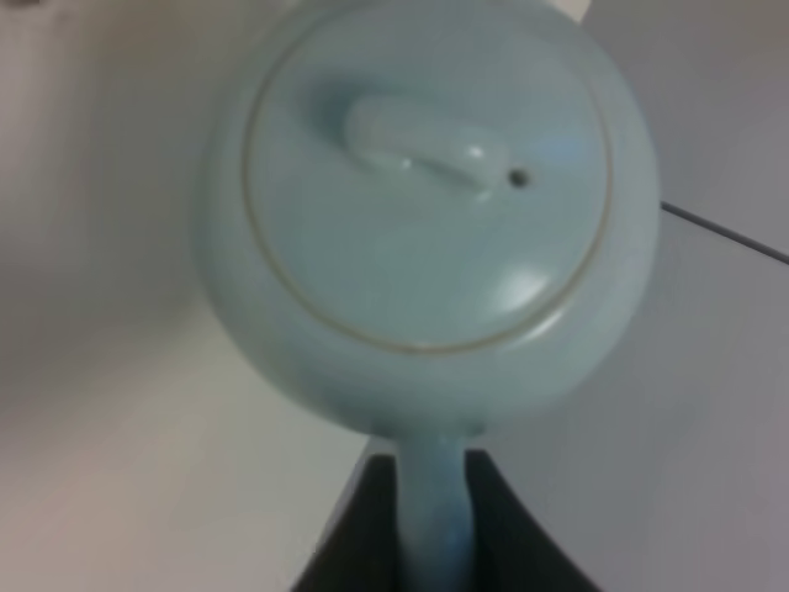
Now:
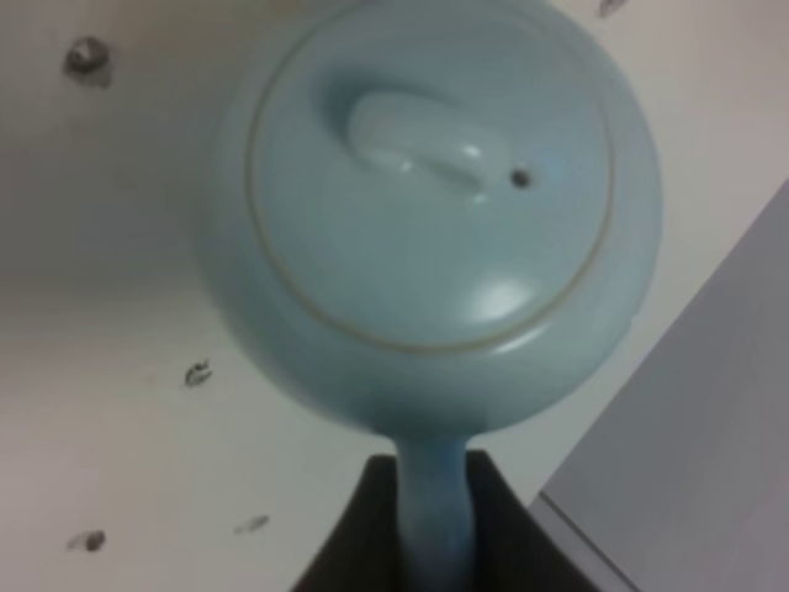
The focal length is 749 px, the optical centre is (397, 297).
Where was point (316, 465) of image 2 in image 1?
out of view
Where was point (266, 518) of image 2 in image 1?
out of view
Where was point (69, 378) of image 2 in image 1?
out of view
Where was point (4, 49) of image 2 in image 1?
out of view
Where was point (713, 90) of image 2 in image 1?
[205, 331]
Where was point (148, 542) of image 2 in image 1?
out of view
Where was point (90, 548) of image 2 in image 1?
out of view
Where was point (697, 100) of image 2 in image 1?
[182, 350]
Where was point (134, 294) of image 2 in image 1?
out of view
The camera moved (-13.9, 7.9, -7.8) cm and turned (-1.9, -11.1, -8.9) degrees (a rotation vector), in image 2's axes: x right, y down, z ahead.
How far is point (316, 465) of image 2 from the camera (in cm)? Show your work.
Same point in image 1: out of view, so can't triangulate
Estimated depth ≈ 32.8 cm
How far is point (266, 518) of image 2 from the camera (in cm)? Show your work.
Same point in image 1: out of view, so can't triangulate
Estimated depth ≈ 33.2 cm
